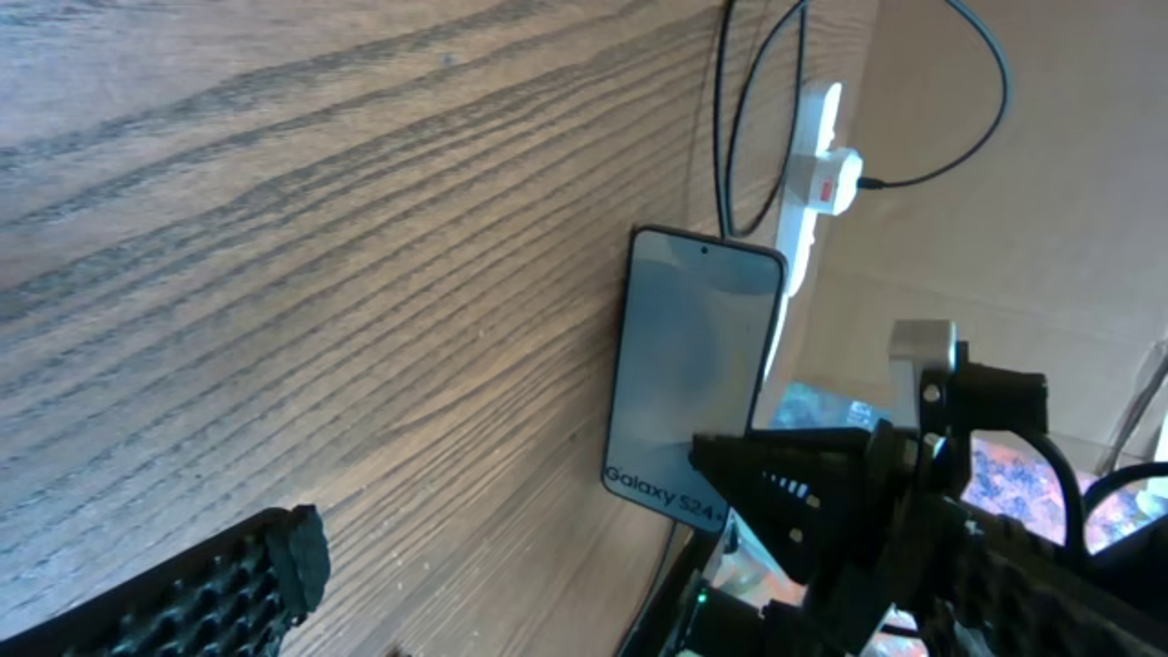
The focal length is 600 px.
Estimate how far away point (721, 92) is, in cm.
32.1
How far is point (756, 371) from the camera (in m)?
0.281
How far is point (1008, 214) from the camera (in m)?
0.780
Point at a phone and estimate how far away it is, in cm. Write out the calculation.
Location: (703, 285)
Edge pixels: (618, 364), (755, 393)
Size in the image = √((755 - 618)² + (393 - 364)²) = 140 px
True size ≈ 7.1 cm
Depth = focal length × true size / size in the image = 600 × 7.1 / 140 = 30.4 cm
